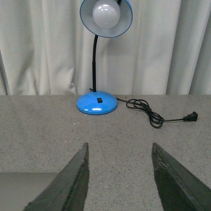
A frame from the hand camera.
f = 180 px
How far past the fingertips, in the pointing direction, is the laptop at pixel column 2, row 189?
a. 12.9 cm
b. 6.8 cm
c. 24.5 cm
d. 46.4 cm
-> a
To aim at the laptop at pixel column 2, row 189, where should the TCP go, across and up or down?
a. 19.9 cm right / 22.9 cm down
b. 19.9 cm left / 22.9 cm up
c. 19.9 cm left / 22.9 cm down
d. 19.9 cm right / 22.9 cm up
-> c
